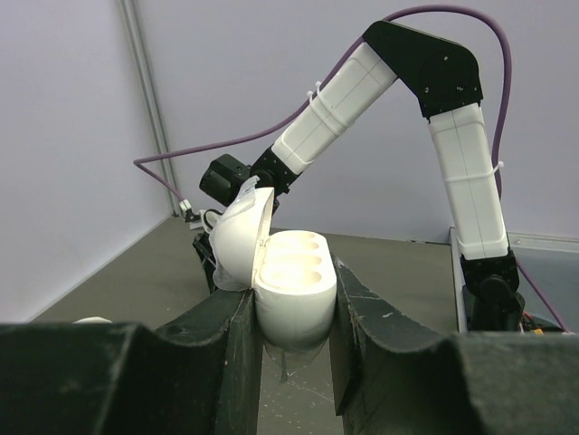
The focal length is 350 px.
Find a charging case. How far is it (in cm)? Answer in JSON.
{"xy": [286, 265], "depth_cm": 11.2}
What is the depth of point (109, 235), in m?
0.806
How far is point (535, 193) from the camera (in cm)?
70.2
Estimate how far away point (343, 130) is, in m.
0.447
